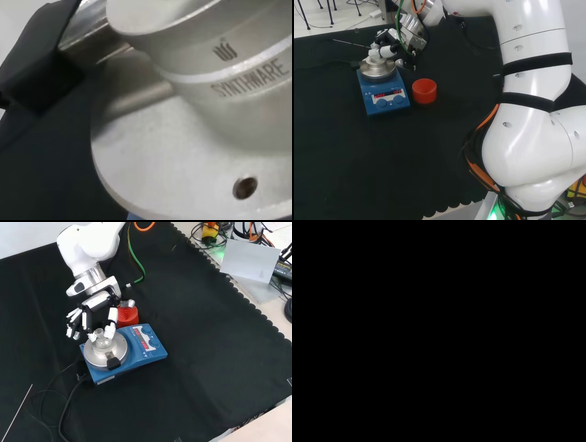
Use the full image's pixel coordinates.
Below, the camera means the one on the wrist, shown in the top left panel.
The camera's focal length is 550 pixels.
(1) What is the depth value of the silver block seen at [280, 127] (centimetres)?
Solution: 11.7 centimetres
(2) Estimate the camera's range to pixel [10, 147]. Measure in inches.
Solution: 18.1 inches
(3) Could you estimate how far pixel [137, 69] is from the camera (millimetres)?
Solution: 177 millimetres
